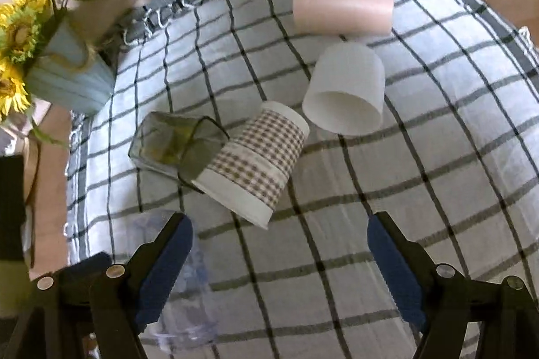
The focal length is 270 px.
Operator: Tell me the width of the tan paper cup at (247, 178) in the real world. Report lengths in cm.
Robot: Roughly 5.4 centimeters.
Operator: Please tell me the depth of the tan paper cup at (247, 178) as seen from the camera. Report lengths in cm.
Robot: Roughly 18.9 centimeters from the viewpoint.
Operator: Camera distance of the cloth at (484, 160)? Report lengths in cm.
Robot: Roughly 19.1 centimeters.
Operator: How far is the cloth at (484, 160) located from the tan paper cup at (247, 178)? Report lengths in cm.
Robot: 20.6 centimeters or so.
